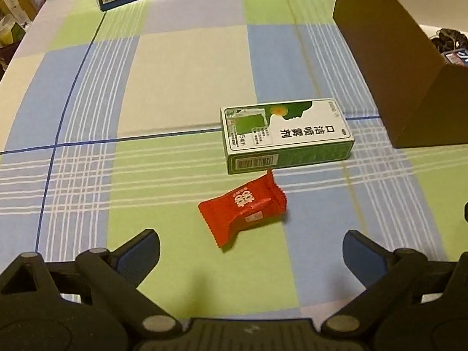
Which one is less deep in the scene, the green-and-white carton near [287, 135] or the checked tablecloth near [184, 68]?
the green-and-white carton
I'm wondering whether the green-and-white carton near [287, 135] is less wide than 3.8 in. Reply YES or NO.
YES
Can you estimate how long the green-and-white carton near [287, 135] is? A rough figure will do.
4 in
